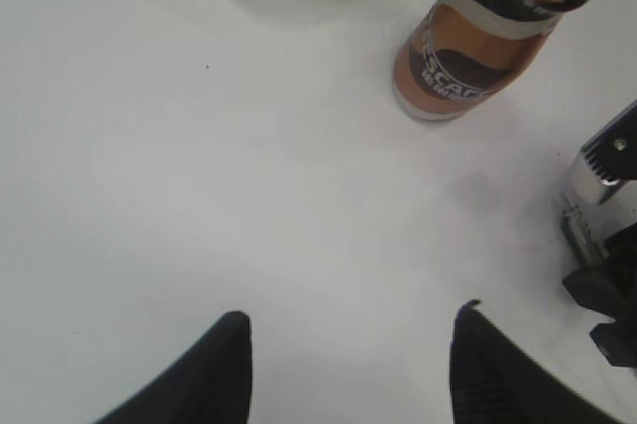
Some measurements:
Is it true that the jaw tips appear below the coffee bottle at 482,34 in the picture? yes
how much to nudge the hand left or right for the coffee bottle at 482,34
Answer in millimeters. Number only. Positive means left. -60
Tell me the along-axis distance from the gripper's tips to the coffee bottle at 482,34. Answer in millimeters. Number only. 153
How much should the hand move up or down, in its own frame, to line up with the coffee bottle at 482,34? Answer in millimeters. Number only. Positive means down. -60
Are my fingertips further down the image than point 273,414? no
